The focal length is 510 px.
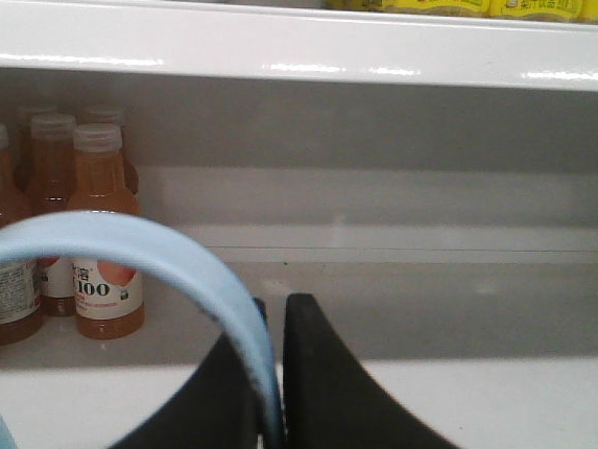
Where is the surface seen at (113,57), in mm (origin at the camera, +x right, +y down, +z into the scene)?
(-86, -77, 232)

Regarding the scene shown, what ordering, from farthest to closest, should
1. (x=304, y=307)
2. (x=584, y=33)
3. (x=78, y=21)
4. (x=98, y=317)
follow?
1. (x=98, y=317)
2. (x=584, y=33)
3. (x=78, y=21)
4. (x=304, y=307)

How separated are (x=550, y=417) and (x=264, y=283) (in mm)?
302

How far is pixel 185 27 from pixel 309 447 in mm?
207

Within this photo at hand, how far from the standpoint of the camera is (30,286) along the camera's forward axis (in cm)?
47.5

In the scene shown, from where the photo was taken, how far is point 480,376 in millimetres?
486

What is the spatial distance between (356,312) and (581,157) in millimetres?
356

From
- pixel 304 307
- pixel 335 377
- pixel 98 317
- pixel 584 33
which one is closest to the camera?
pixel 335 377

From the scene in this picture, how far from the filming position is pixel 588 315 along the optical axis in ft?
1.991

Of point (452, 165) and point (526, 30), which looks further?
point (452, 165)

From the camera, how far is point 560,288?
65.9 centimetres

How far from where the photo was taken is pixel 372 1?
0.377m

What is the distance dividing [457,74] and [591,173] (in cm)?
51.5

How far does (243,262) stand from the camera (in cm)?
63.6

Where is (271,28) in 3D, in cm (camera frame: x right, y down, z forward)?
(-1.3, -9.1, 23.5)

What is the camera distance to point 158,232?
0.336ft

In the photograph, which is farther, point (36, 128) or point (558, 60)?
point (36, 128)

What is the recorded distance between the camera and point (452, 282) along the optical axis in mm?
644

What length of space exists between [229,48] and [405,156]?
43.0 centimetres

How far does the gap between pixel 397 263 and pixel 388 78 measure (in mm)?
453

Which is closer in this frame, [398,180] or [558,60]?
[558,60]

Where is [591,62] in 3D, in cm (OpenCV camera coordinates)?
(14.1, -7.8, 25.4)

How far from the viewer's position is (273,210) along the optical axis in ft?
2.116
